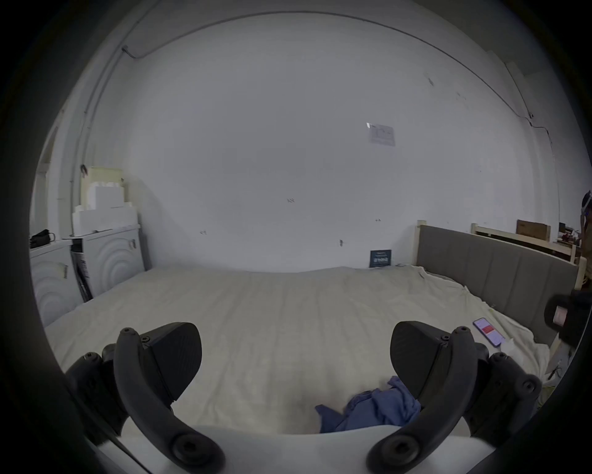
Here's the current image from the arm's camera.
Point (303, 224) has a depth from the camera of 45.3in.
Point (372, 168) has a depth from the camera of 42.8in.
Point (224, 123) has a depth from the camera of 39.8in.
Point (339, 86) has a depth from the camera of 38.0in.
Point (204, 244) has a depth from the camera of 45.9in.
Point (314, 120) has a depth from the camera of 40.4in.
